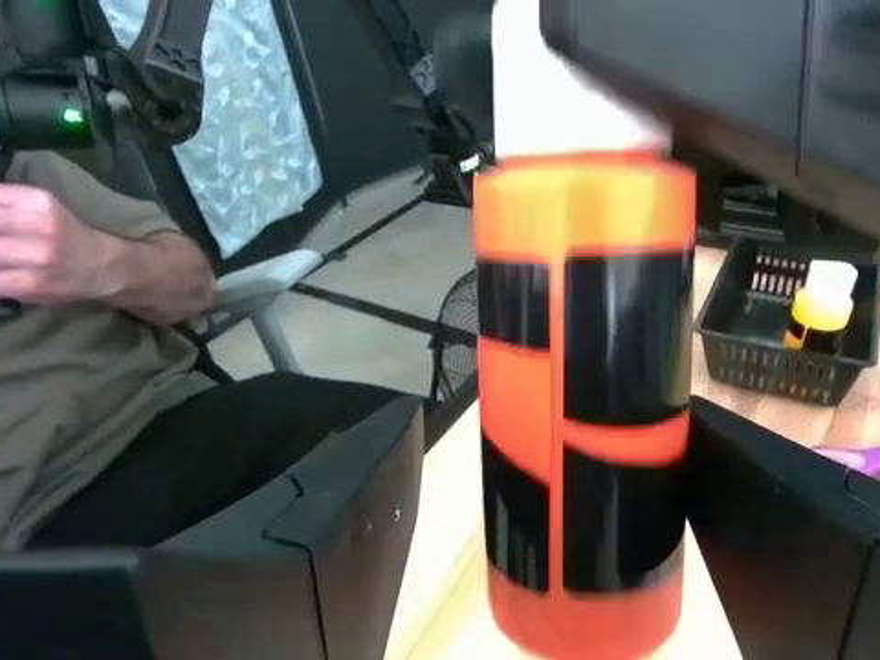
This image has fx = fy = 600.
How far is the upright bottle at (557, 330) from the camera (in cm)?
8.1
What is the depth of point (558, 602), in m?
0.086
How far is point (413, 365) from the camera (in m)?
1.817
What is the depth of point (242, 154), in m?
2.189
